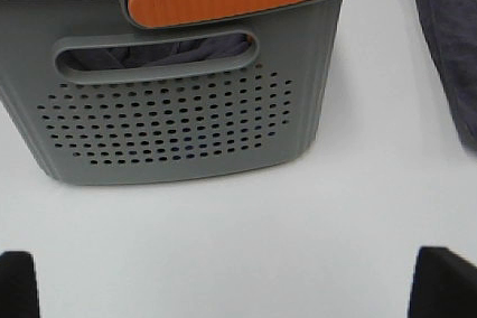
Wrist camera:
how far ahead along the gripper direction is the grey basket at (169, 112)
About 25.0 cm.

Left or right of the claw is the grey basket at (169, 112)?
Left.

